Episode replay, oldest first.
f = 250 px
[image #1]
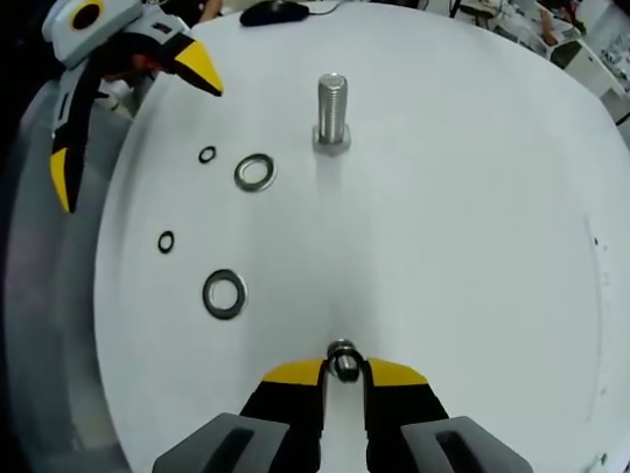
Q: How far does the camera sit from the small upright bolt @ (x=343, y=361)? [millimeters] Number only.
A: 119
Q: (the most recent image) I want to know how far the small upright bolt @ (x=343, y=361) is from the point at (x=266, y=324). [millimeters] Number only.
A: 63
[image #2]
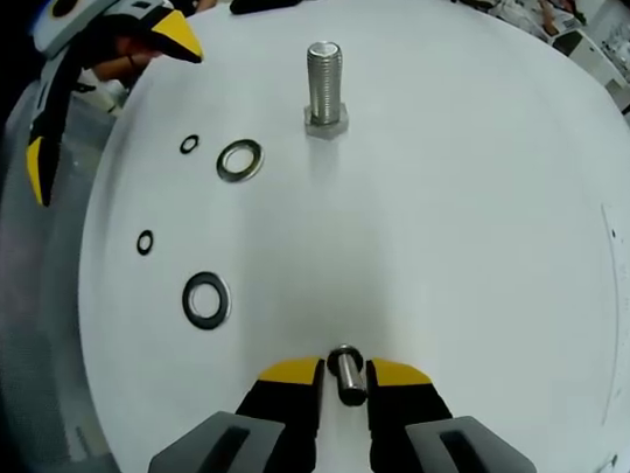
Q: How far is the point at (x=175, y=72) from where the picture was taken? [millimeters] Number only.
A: 214
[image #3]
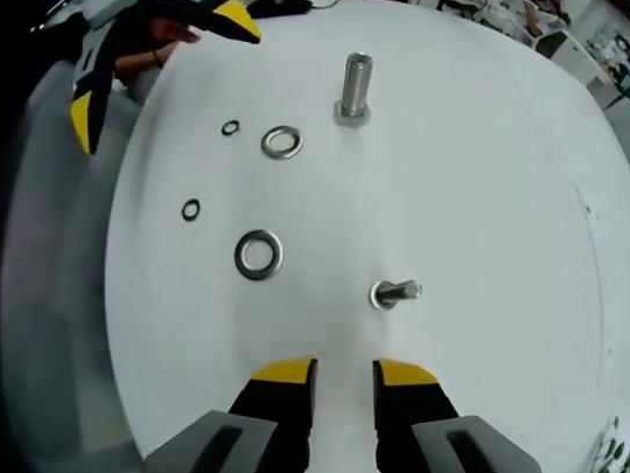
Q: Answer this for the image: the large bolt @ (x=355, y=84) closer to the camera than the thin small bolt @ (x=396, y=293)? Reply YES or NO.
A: NO.
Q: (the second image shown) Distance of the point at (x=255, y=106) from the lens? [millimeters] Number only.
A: 179
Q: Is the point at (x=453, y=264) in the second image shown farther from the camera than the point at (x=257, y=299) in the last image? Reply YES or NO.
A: NO.
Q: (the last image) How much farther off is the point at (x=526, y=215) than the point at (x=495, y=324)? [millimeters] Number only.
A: 26
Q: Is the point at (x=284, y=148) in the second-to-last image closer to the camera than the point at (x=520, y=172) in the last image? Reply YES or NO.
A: YES.
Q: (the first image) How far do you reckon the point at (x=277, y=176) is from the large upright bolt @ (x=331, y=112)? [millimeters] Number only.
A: 66
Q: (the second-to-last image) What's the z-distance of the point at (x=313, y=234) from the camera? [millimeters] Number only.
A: 147
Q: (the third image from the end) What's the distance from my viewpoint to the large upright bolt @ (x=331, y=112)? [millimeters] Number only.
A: 154
